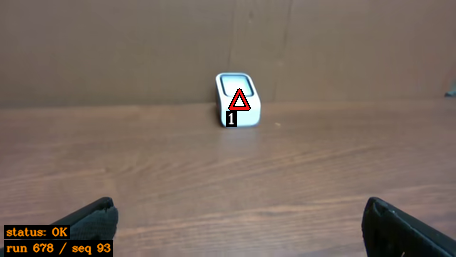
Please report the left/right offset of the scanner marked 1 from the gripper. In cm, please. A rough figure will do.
2 right
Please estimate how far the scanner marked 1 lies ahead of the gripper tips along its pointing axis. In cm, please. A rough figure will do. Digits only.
41
